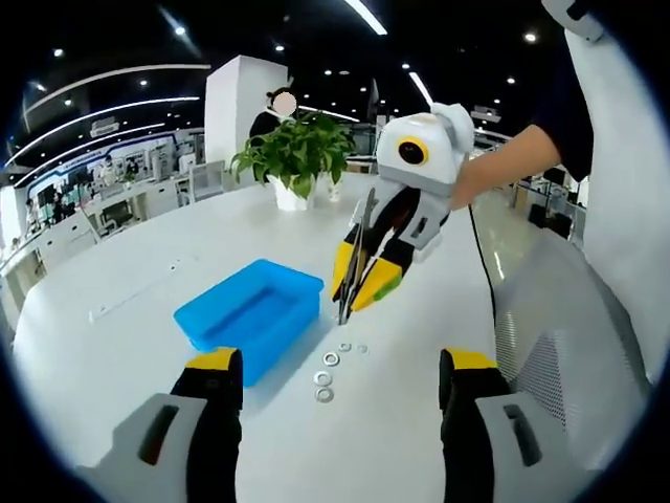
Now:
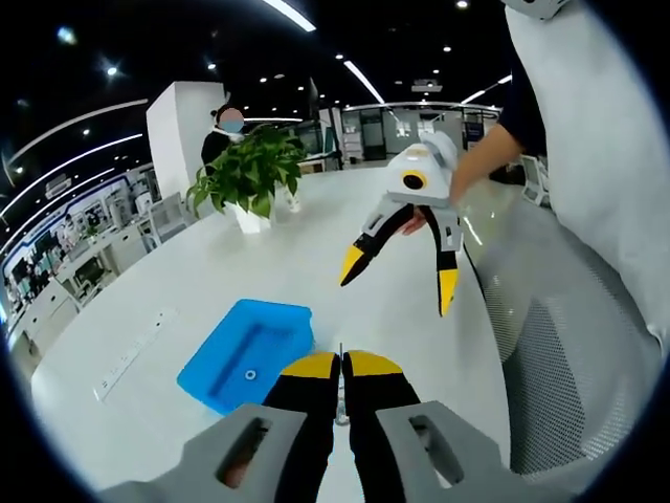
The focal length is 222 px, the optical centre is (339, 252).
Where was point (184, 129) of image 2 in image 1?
[241, 103]
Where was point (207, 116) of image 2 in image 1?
[264, 96]
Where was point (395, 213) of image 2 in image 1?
moved
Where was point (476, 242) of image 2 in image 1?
[499, 276]
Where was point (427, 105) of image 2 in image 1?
[483, 133]
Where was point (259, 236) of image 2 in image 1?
[293, 214]
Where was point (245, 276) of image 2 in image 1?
[270, 245]
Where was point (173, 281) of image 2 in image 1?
[199, 234]
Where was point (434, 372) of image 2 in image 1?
[427, 375]
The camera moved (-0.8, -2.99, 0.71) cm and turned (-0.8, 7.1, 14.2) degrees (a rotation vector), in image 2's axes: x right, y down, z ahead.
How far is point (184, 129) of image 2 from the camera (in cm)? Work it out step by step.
Match in image 1: (241, 103)
Lens distortion: too large to triangulate
Estimated depth ≈ 214.0 cm
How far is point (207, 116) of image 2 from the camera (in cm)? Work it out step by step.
Match in image 1: (264, 96)
Lens distortion: too large to triangulate
Estimated depth ≈ 244.5 cm
